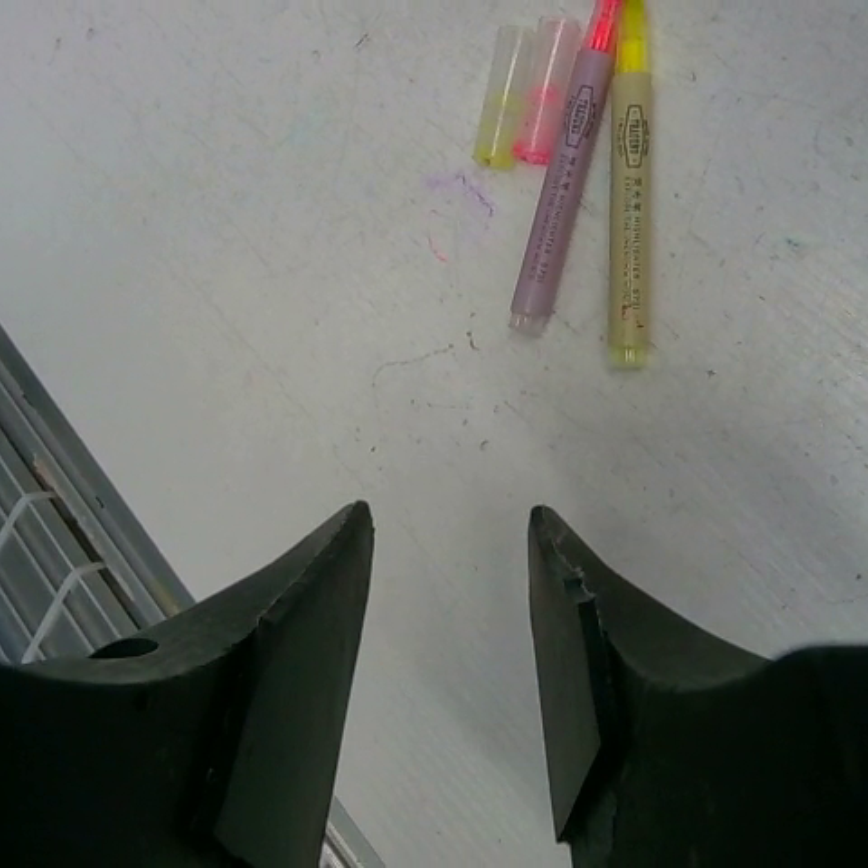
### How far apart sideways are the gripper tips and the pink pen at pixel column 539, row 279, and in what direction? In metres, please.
Looks like 0.024 m to the right.

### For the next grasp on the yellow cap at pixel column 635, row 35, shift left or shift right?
I'd say right.

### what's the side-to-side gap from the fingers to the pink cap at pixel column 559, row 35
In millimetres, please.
Roughly 29 mm to the right.

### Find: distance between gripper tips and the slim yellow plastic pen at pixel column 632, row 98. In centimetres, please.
12.9 cm.

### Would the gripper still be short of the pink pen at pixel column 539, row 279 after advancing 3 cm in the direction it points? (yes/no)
Yes

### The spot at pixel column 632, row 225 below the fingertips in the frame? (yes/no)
No.

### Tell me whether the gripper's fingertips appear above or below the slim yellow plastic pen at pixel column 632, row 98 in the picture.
The gripper's fingertips appear below the slim yellow plastic pen at pixel column 632, row 98 in the picture.

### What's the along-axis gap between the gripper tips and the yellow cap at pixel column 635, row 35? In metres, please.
About 0.130 m, forward only.

